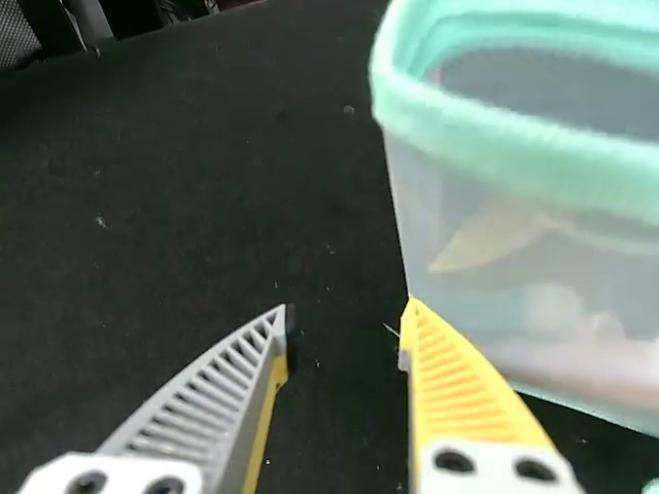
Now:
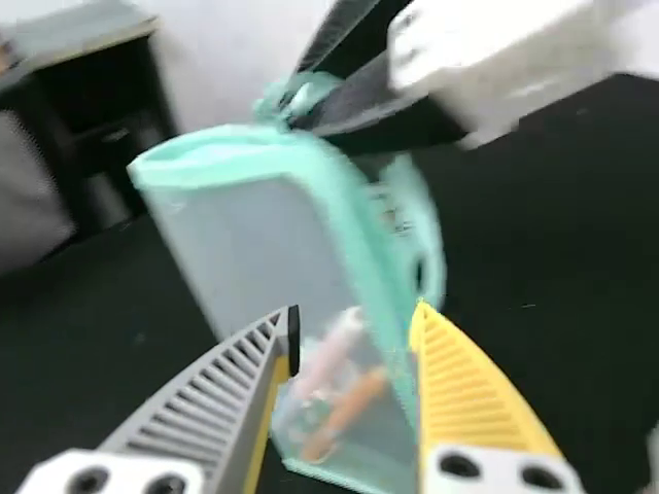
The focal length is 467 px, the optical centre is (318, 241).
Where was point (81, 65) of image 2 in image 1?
out of view
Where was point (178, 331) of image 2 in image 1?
[158, 213]
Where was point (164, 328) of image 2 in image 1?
[140, 204]
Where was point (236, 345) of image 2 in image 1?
on the gripper
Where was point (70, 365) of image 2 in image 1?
[14, 228]
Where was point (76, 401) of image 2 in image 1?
[16, 280]
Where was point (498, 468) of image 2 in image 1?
on the gripper
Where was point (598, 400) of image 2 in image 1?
out of view
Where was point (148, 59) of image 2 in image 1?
out of view
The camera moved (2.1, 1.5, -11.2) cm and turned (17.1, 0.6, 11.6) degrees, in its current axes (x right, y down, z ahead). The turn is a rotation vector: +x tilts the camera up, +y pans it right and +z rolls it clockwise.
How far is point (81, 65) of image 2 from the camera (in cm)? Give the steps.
Same point in image 1: out of view, so can't triangulate
Estimated depth ≈ 148.8 cm
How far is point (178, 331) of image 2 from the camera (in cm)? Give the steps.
Same point in image 1: (158, 213)
Lens distortion: small
Without the rotation = (158, 213) rotated by (-17.1, -0.6, -11.6) degrees = (158, 389)
Disparity in y = 389 − 331 = 58 px
Pixels from centre = 389 − 241 = 148 px
Depth = (focal length × move down − pixels from centre × move ahead) ÷ disparity = (467 × 1.5 − 148 × (-11.2)) ÷ 58 = (700.5 − (-1657.6)) ÷ 58 = 2358.1 ÷ 58 = 40.7 cm
